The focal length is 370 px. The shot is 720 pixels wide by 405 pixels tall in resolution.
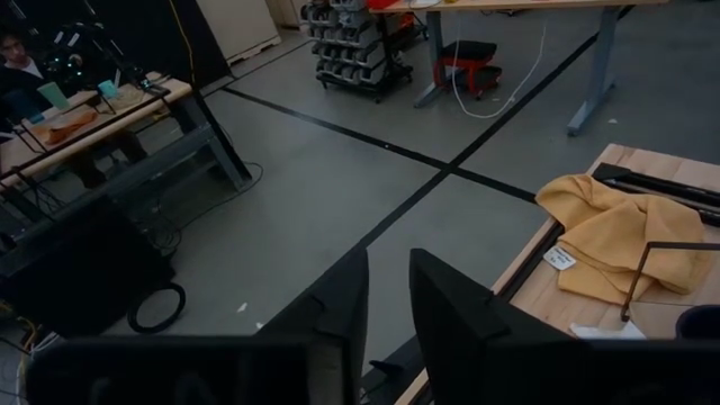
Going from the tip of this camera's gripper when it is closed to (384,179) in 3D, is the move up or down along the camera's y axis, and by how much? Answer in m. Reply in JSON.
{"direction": "up", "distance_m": 0.201}

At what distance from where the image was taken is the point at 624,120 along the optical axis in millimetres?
2346

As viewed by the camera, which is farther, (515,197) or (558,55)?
(558,55)

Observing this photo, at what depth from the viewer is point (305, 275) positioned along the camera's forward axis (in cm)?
200.4

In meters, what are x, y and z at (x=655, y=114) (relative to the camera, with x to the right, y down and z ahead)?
(1.883, -0.590, 2.317)

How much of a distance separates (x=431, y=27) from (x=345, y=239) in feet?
6.67

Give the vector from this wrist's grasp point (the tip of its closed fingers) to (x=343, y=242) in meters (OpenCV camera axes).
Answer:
(-0.120, 0.193, 2.019)

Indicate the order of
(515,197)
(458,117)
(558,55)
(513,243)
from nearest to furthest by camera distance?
(513,243) < (515,197) < (458,117) < (558,55)

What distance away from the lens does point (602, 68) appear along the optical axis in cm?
226.9

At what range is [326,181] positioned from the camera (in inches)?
103.54

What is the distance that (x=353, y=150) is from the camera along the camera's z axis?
9.413ft

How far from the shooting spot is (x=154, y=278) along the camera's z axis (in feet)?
6.96

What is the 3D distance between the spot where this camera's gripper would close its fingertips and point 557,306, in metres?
0.65

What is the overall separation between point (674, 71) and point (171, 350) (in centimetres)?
358.2

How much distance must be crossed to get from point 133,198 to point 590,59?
3.69 meters

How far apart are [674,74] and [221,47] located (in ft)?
15.34

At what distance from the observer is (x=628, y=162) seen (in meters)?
0.84

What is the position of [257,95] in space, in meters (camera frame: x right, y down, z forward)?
(-1.219, -1.283, 4.205)

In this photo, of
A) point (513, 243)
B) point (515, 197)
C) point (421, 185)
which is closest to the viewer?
point (513, 243)

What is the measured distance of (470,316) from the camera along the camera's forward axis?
66mm

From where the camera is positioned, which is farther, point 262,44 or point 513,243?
point 262,44

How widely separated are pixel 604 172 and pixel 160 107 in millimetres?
2228

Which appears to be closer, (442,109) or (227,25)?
(442,109)

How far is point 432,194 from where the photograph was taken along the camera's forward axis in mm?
2275

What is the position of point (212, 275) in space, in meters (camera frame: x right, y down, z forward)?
(-0.902, 0.414, 2.179)

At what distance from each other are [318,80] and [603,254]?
3.72 meters

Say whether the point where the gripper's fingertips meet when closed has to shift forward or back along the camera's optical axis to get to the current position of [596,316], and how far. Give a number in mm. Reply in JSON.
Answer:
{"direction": "forward", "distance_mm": 499}
